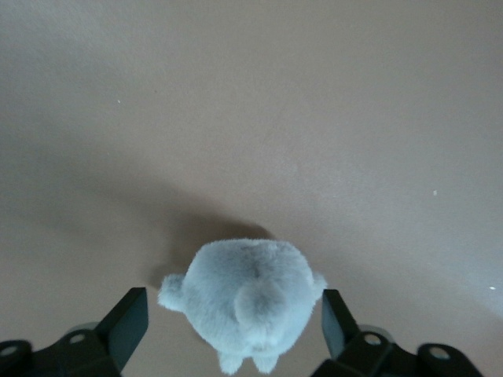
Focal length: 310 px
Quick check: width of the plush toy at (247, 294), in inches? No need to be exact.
3in.
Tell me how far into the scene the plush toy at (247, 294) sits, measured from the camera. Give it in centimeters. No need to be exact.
15cm.
